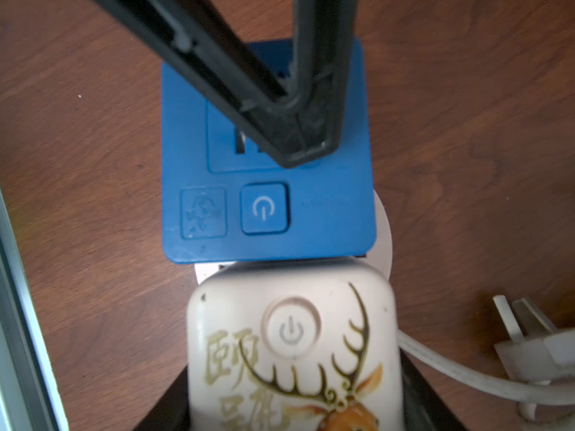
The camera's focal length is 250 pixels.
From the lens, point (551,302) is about 12.7 centimetres away.
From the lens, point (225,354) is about 6.3 centimetres away.
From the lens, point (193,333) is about 6.5 centimetres away.
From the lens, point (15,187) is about 17.4 centimetres away.
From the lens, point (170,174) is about 7.9 centimetres away.
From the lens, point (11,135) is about 17.7 centimetres away.
